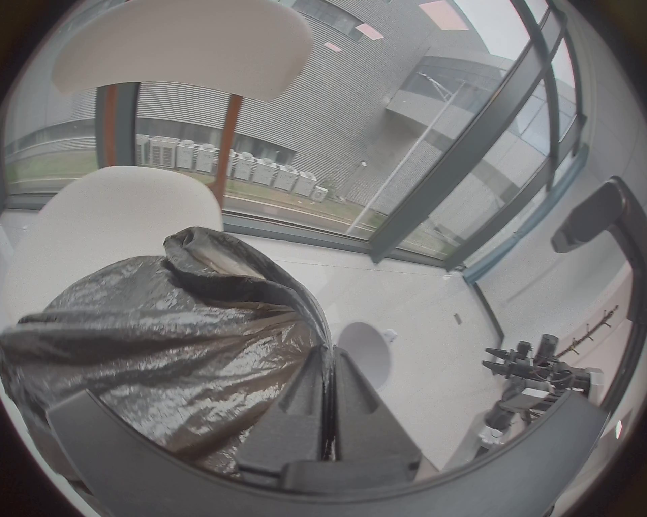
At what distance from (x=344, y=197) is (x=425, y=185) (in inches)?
19.80

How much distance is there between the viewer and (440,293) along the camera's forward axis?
4.999ft

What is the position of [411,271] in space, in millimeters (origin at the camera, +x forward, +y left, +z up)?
(1464, -791, -111)

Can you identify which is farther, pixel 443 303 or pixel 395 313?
pixel 443 303

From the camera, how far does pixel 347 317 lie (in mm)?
836

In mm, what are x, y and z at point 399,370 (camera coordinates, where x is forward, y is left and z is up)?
(769, -399, -581)

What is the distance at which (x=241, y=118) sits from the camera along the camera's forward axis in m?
0.504

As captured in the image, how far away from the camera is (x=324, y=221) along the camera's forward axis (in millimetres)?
1001

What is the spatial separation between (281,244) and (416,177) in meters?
0.869

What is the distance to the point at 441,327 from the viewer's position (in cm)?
118.4

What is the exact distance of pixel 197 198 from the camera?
0.962ft

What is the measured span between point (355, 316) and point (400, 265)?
789mm

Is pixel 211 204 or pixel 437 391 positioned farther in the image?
pixel 437 391

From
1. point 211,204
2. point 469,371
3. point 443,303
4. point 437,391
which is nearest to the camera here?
point 211,204

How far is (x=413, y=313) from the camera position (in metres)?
1.116

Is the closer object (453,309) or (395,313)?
(395,313)

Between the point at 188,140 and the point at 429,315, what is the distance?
5.767 feet

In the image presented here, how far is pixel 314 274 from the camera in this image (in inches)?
35.42

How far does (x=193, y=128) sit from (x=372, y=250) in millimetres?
1200

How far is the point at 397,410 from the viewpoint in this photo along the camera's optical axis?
61.9 cm

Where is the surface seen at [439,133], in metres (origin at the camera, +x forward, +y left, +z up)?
(0.711, -0.630, 0.676)

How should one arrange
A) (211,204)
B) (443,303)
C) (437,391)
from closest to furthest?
(211,204)
(437,391)
(443,303)

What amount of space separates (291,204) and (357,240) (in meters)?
0.534
